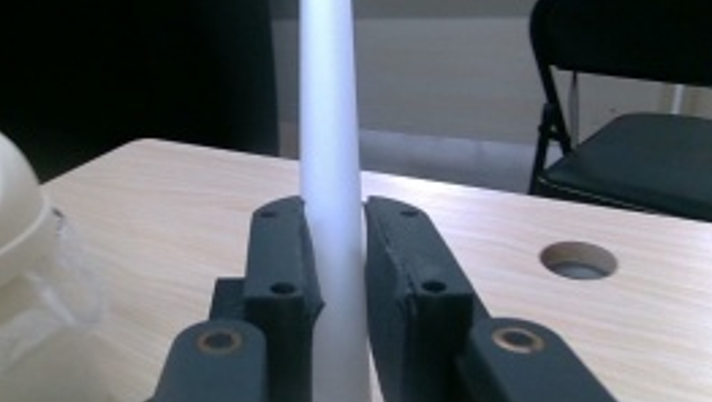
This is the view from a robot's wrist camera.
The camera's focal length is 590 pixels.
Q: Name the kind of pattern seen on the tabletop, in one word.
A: Woodgrain
Q: What's farther from the viewpoint: pixel (479, 33) or pixel (523, 297)?
A: Pixel (479, 33).
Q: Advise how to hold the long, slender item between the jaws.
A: Grip it gently but firmly.
Q: How far does the white tube seen at (330, 90) lie from the point of view of this shot (inches)?
A: Approximately 5.6 inches.
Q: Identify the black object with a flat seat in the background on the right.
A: It is a black chair.
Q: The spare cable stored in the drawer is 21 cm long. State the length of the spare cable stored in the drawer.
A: 21 cm
